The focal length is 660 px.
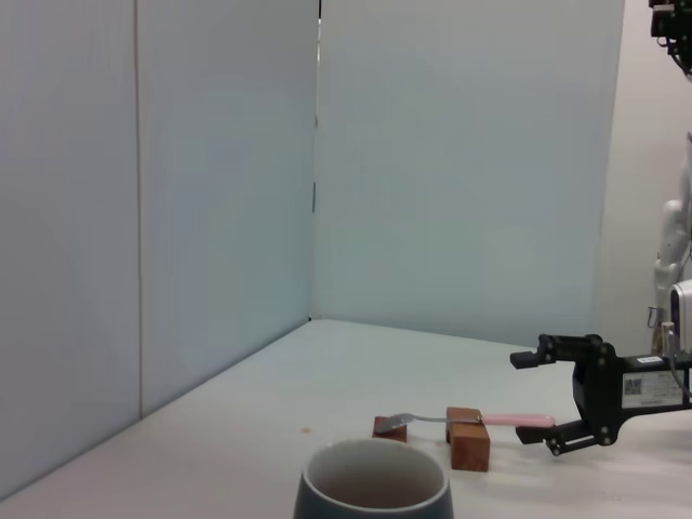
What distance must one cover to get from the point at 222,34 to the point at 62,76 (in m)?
0.24

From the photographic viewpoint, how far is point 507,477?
530mm

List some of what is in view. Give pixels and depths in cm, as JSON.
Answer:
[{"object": "spoon", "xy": [516, 417], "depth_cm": 55.1}]

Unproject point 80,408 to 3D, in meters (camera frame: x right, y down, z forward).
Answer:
(-0.210, 0.119, 0.540)

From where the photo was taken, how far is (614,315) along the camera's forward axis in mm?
2533

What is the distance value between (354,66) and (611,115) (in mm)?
346

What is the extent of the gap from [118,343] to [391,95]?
20.71 inches

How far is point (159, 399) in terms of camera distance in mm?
644

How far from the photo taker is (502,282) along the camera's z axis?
0.91 metres

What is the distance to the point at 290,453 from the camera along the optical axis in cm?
55.9

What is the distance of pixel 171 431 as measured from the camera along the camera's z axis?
595 mm

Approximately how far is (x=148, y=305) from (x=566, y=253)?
54.6 centimetres

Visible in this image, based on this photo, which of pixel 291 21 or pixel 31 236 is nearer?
pixel 31 236

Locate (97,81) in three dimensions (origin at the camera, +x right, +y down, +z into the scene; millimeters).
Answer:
(-191, -144, 527)

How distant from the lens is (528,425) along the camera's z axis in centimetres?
54.9

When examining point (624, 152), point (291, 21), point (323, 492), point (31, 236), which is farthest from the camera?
point (624, 152)

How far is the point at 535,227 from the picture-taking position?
0.88 meters

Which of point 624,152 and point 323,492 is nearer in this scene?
point 323,492
